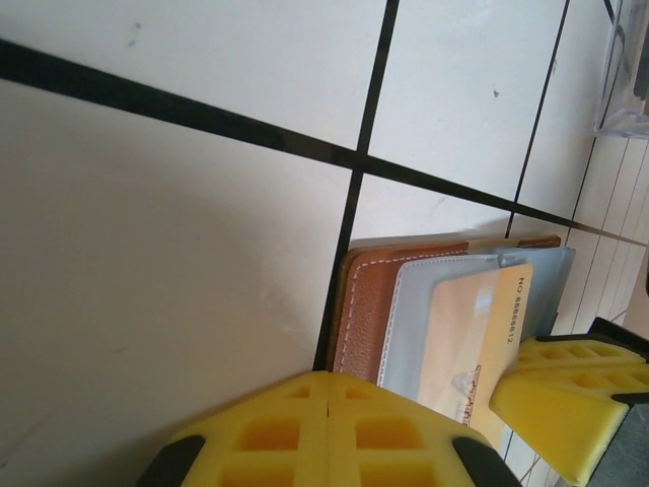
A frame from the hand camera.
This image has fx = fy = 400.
depth to the card holder at (367, 304): 0.094 m
Distance (the card holder at (367, 304), the surface at (437, 103)): 0.054 m
estimated 3D distance, the surface at (375, 246) to the surface at (296, 268): 0.025 m
deeper object, the surface at (484, 152) vs the surface at (437, 103): the surface at (484, 152)
the surface at (296, 268) depth value: 0.080 m
measured depth of the surface at (238, 417): 0.070 m
depth order the surface at (261, 112) vs the surface at (375, 246) - farther: the surface at (375, 246)
